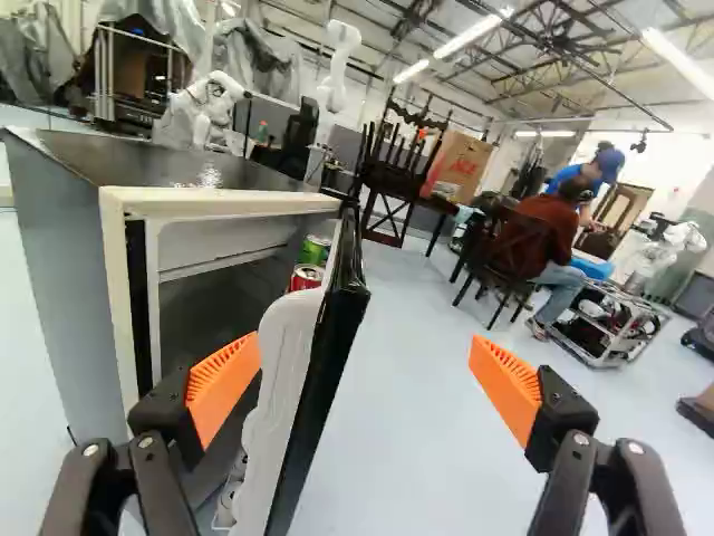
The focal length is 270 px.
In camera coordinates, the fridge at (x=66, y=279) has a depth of 35 cm.
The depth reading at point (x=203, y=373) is 13 cm.
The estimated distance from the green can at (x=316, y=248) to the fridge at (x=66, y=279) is 35 cm.
